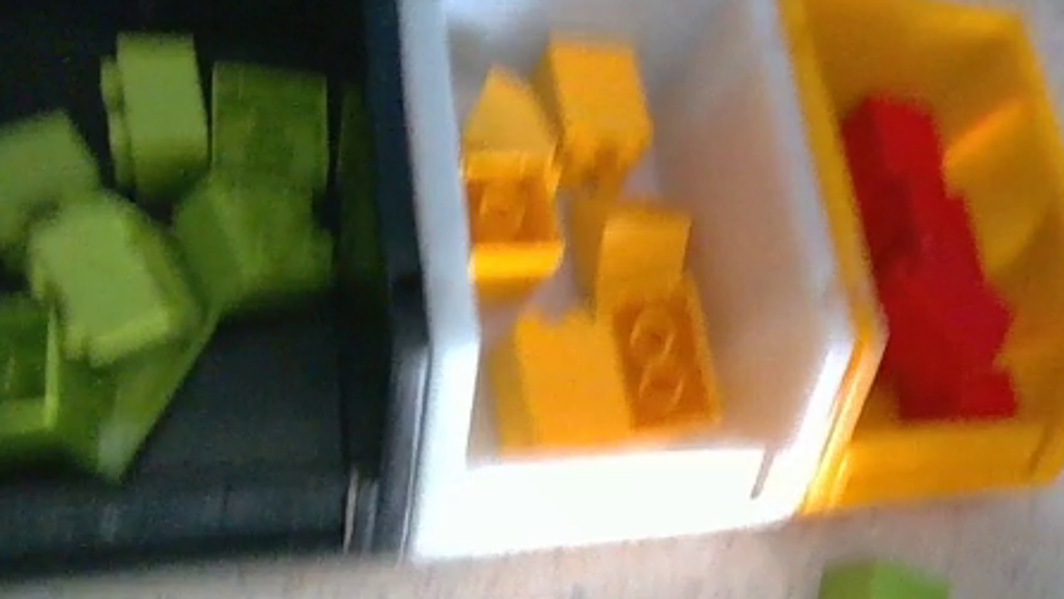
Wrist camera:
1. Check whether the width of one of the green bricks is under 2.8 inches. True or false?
True
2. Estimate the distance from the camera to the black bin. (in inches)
8.4 inches
